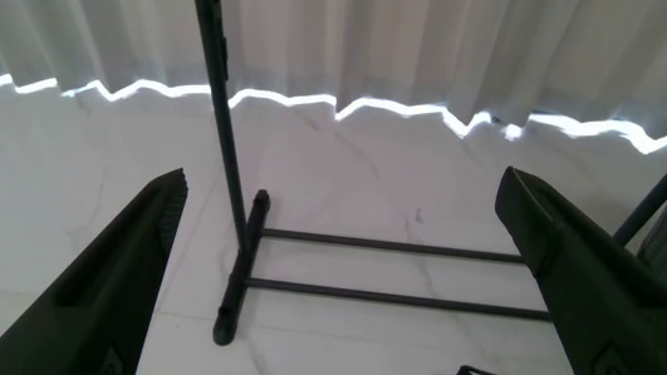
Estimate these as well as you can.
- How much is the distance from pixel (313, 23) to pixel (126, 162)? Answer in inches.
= 27.3
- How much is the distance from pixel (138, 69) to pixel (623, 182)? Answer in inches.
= 62.1
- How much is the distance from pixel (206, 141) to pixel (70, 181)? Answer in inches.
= 15.3
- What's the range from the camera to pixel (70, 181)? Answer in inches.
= 42.1
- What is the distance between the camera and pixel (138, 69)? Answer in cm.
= 138.9
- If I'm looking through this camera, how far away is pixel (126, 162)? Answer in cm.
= 114.0
